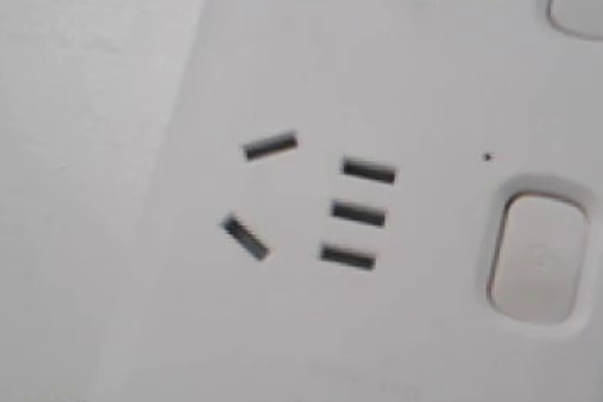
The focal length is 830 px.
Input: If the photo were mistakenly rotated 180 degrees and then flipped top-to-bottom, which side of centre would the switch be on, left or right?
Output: left
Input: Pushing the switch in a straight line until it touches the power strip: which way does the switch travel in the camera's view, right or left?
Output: left
